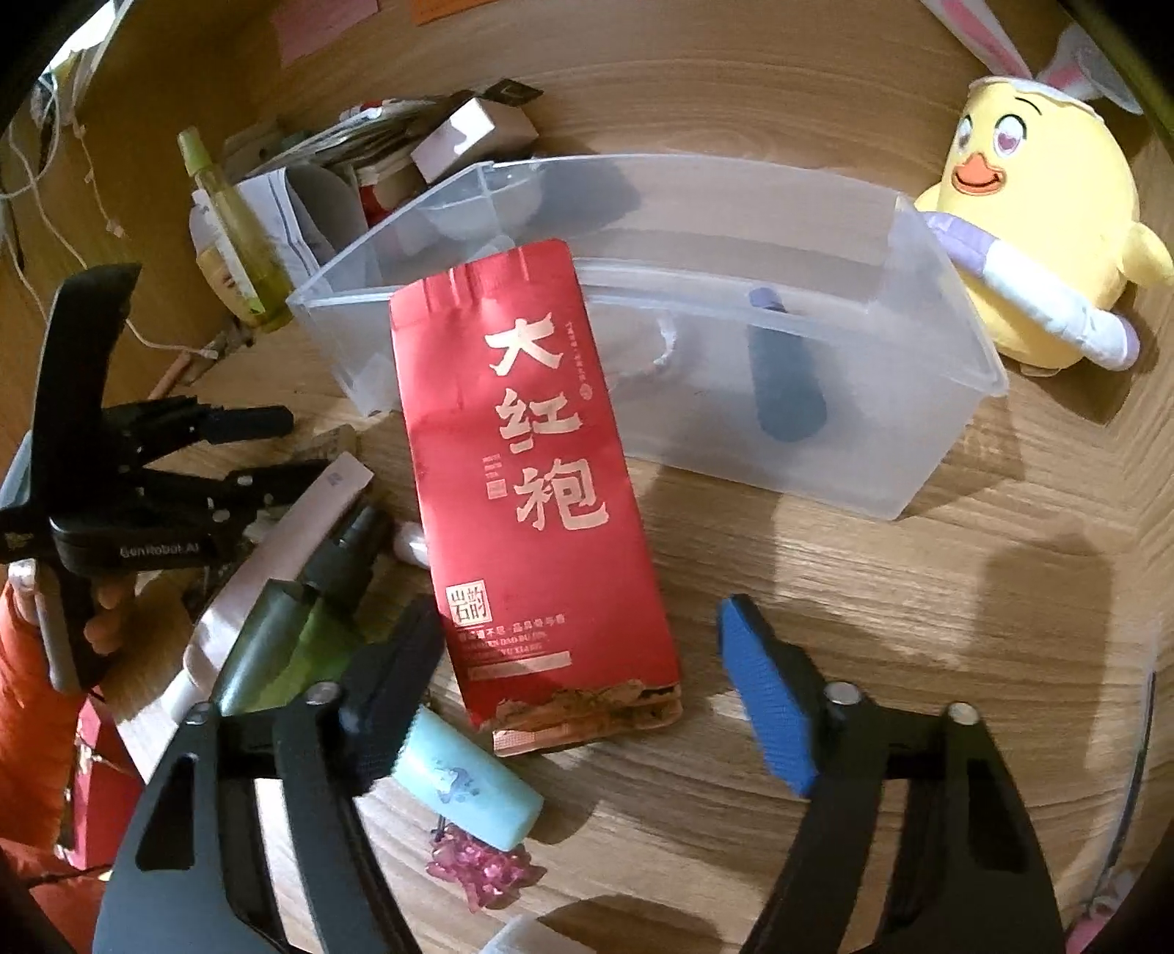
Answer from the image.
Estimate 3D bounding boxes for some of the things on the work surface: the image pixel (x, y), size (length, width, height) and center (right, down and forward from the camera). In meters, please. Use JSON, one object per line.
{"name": "red tea packet", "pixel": [547, 591], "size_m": [0.107, 0.053, 0.085], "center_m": [-0.014, 0.010, 0.115]}

